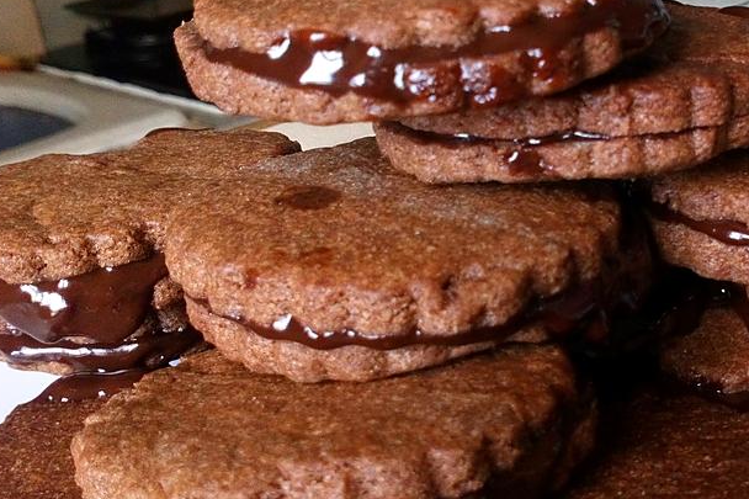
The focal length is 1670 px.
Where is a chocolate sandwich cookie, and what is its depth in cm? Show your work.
Position in the image: (330, 456)
Endpoints: (78, 478), (591, 434)
Apparent span = sqrt((591 - 78)^2 + (478 - 434)^2) = 515 px
Actual span: about 6.9 cm
Depth = focal length * actual span / apparent span = 1670 * 6.9 / 515 = 22.4 cm
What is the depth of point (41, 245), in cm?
25.4
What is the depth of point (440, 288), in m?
0.229
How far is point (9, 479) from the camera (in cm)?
25.1
